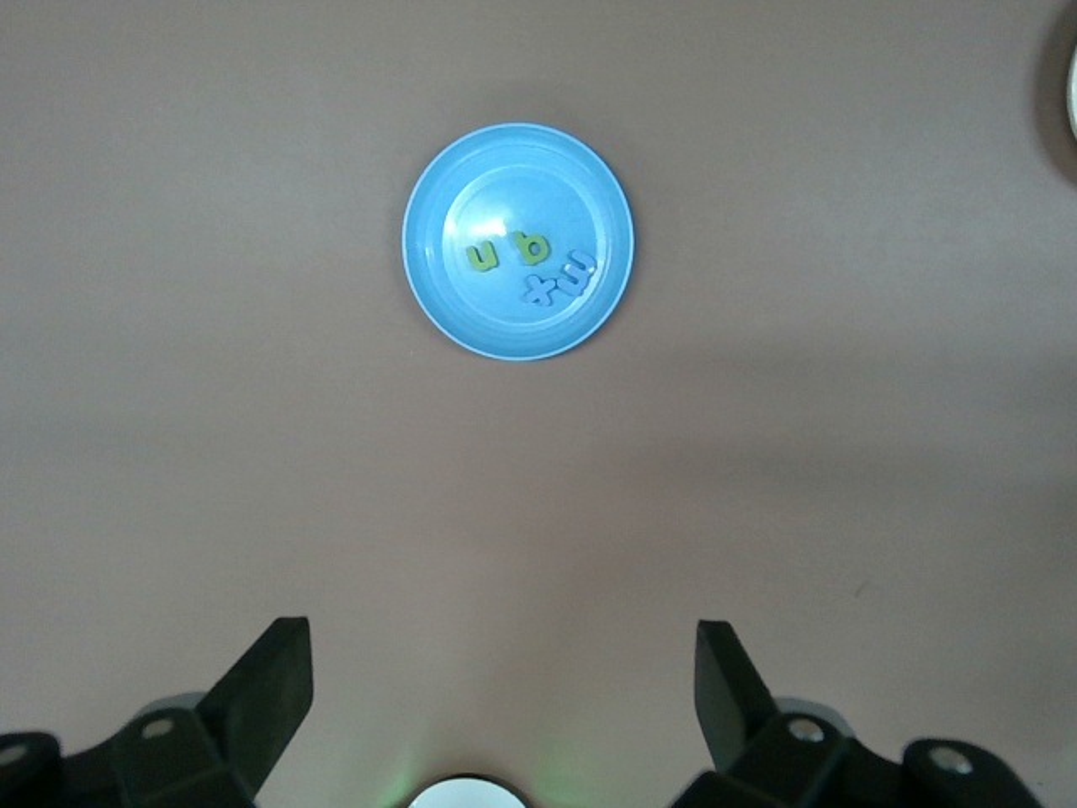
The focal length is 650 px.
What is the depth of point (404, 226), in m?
0.562
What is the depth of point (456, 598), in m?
0.660
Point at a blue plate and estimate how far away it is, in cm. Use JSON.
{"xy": [517, 219], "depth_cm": 57.2}
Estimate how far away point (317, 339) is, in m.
0.608
